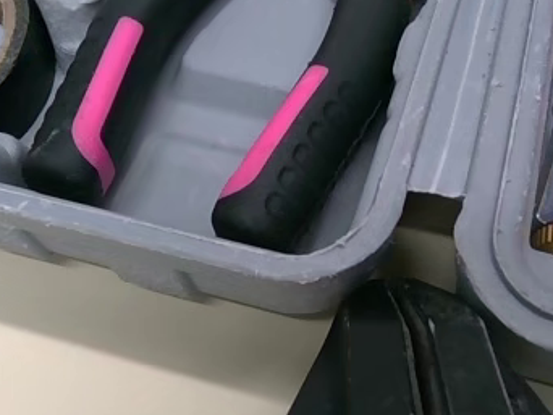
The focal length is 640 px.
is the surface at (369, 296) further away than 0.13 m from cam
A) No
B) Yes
A

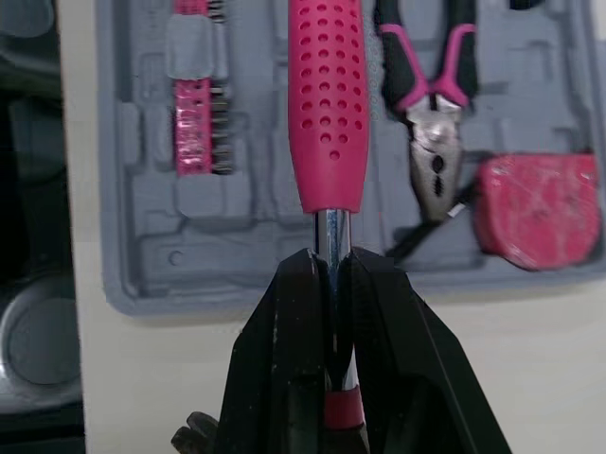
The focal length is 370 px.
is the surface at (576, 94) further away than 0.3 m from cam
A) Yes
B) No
B

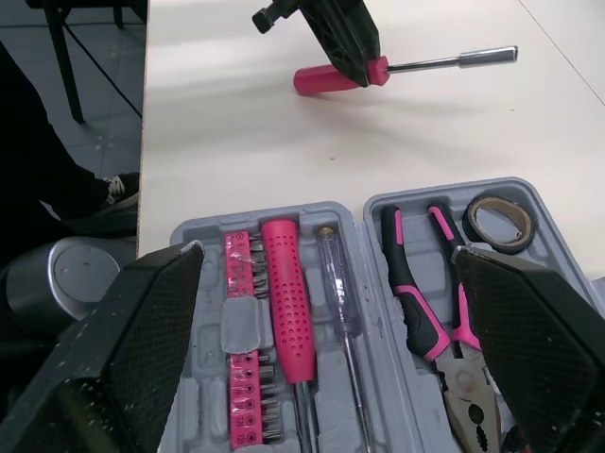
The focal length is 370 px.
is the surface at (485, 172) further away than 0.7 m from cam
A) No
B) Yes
A

